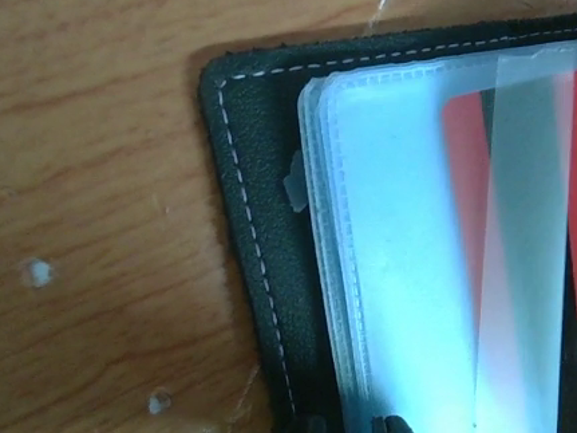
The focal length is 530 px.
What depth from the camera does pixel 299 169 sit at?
0.082 metres

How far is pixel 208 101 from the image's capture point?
80 mm

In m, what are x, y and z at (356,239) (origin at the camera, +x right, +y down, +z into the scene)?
(0.011, 0.004, 0.082)

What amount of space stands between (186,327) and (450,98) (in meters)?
0.055

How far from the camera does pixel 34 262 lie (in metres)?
0.077

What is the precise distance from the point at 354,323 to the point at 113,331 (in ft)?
0.123

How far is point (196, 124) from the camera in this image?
82 millimetres

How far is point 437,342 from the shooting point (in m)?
0.088

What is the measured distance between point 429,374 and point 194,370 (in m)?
0.040

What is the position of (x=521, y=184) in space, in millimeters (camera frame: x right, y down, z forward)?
(37, -5, 81)

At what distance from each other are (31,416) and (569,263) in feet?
0.286

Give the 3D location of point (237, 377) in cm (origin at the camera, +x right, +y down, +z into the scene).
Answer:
(-0.9, 2.8, 9.0)

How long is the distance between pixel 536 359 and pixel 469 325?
0.046ft

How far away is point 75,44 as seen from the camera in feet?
0.247

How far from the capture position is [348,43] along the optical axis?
8.6 cm

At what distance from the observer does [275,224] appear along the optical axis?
0.083 metres

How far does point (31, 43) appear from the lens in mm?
74
